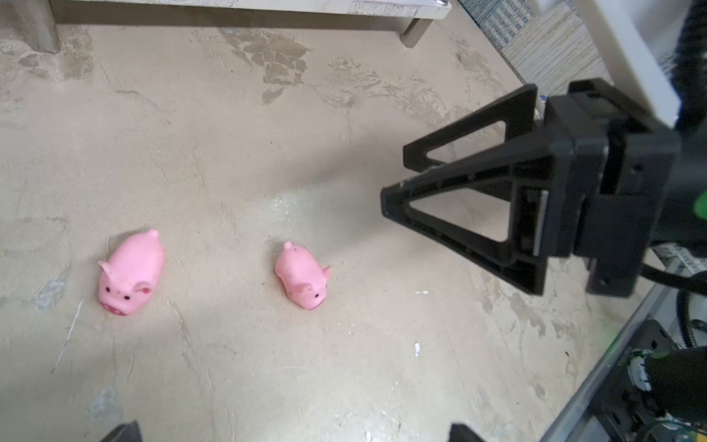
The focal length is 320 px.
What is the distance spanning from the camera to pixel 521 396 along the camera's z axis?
320mm

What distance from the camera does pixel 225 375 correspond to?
19.6cm

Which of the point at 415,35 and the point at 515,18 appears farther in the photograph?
the point at 515,18

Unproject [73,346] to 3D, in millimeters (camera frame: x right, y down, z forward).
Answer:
(-160, 68, 158)

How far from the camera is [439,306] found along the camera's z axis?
1.038 ft

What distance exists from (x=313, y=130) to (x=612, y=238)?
25.5cm

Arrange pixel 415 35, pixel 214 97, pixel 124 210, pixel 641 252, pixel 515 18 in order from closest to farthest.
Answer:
1. pixel 641 252
2. pixel 124 210
3. pixel 214 97
4. pixel 415 35
5. pixel 515 18

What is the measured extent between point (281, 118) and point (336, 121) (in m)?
0.066

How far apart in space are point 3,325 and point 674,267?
2.685 ft

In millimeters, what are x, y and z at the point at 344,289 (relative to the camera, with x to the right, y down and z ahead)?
(-10, 53, 271)

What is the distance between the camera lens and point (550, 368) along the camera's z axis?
356mm

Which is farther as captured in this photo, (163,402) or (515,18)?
(515,18)

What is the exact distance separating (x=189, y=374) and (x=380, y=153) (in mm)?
277

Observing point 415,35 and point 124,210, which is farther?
point 415,35

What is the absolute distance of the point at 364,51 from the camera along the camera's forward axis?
0.451 m

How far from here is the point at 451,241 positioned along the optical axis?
175 millimetres

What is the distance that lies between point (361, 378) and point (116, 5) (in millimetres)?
381

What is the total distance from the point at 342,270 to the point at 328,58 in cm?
25.9

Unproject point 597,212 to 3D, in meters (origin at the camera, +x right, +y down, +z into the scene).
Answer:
(0.089, -0.003, 0.140)

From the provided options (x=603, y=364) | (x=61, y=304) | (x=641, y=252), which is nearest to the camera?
(x=641, y=252)

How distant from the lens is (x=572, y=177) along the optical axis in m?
0.136

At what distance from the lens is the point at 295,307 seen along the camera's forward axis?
24.1 centimetres

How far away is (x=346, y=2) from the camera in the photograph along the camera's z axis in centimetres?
35.4
